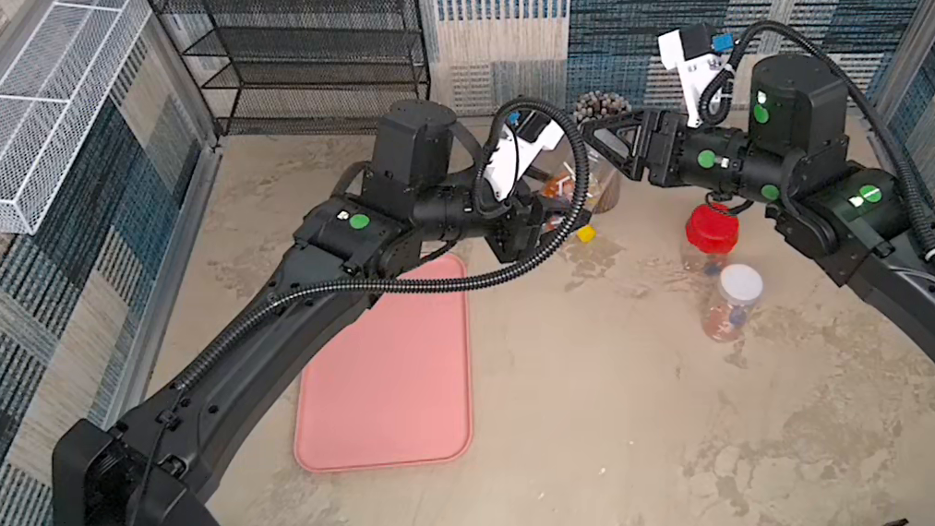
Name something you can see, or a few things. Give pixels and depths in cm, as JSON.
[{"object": "black wire shelf rack", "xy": [276, 27], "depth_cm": 111.5}, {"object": "white wire mesh basket", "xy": [4, 178], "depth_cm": 71.3}, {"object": "white lid candy jar", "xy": [726, 321], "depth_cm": 93.8}]
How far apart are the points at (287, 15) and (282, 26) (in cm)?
2.3
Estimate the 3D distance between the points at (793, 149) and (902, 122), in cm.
82.3
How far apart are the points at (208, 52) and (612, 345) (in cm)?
79.6
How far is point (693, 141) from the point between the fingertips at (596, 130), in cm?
11.1
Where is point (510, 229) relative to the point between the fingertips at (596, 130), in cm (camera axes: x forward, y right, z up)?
-5.2, -8.4, -9.4
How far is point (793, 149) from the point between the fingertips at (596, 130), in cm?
20.6
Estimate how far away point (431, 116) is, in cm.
59.0
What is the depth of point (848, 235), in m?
0.505
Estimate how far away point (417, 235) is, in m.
0.579
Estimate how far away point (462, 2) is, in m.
1.096
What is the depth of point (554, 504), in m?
0.835
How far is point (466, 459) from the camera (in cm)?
86.3
